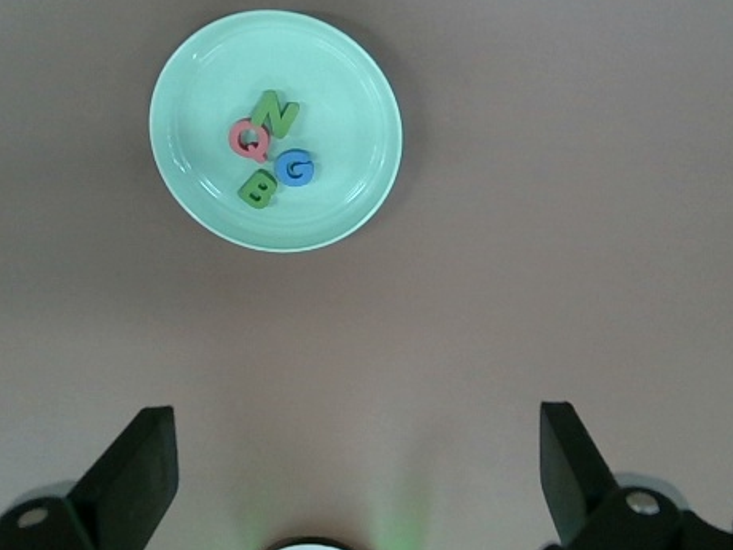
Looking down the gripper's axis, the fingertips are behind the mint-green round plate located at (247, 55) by 334 mm.
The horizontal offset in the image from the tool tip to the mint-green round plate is 104 mm to the left.
